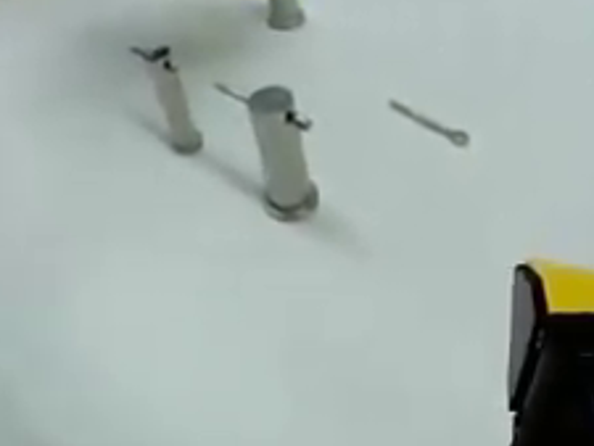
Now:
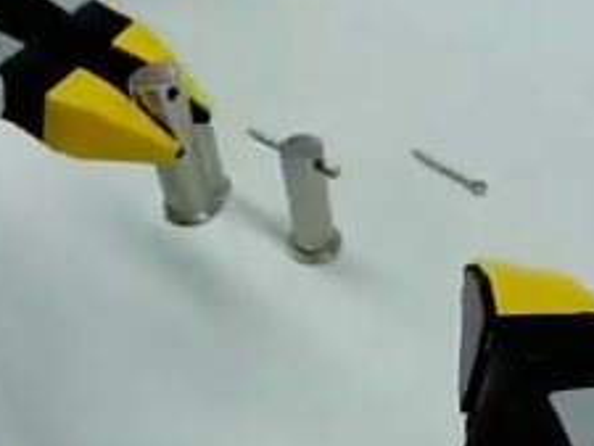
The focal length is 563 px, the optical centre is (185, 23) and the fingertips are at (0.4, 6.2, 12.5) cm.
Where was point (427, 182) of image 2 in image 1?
[406, 133]
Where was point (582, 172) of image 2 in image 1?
[569, 123]
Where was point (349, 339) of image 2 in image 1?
[329, 298]
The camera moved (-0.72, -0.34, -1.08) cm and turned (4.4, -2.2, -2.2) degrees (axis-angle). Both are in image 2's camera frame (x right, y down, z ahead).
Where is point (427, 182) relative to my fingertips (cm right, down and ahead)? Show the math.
Same point in image 1: (406, 133)
Lens distortion: too large to triangulate
Estimated depth ≈ 27.1 cm
Right of the camera ≈ 12.8 cm
Down from the camera ≈ 8.5 cm
From the fingertips = (right, down, depth) − fingertips = (12.8, 8.5, 27.1) − (0.4, 6.2, 12.5) = (12.4, 2.3, 14.6) cm
Between the fingers? no
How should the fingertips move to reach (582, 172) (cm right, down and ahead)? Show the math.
Same point in image 1: (569, 123)
Lens distortion: too large to triangulate
Estimated depth ≈ 23.7 cm
Right of the camera ≈ 21.1 cm
Down from the camera ≈ 8.0 cm
From the fingertips = (right, down, depth) − fingertips = (21.1, 8.0, 23.7) − (0.4, 6.2, 12.5) = (20.7, 1.8, 11.2) cm
Between the fingers? no
